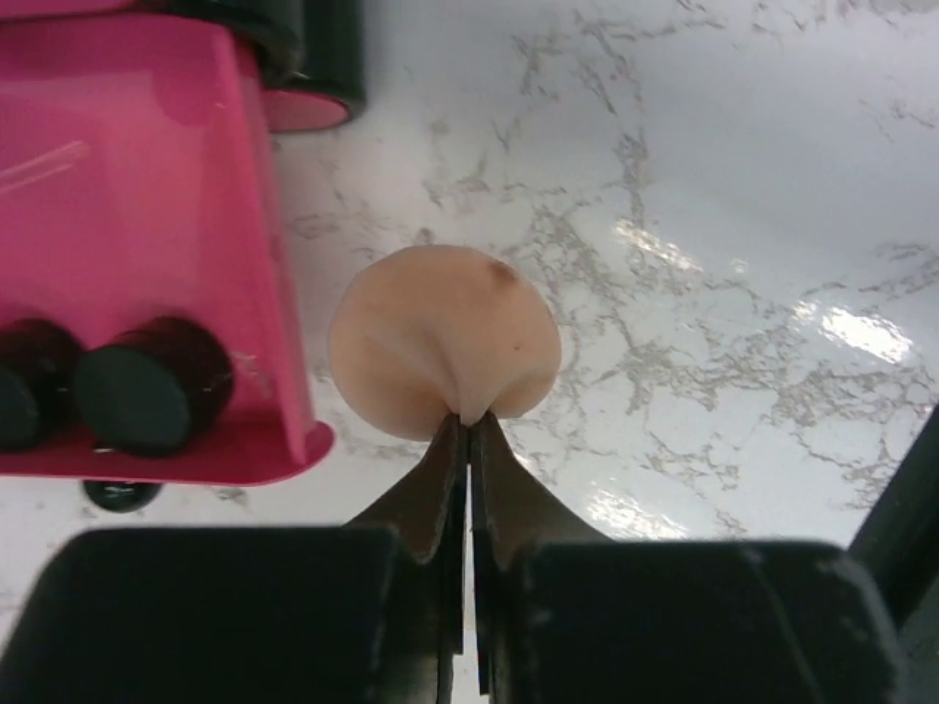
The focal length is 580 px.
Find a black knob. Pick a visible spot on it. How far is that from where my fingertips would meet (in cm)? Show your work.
Where the fingertips would meet: pixel (471, 426), depth ≈ 14.9 cm
Black knob: pixel (154, 387), depth ≈ 20.2 cm
Ahead = object depth - fingertip depth = 20.2 - 14.9 = 5.3 cm
Right of the fingertips ≈ -11.3 cm
Down from the fingertips ≈ -0.7 cm
Straight-line distance = √(ahead² + right² + down²) = √(5.3² + (-11.3)² + (-0.7)²) = 12.5 cm
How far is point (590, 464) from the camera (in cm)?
26.4
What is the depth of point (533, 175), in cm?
25.0
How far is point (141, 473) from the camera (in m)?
0.21
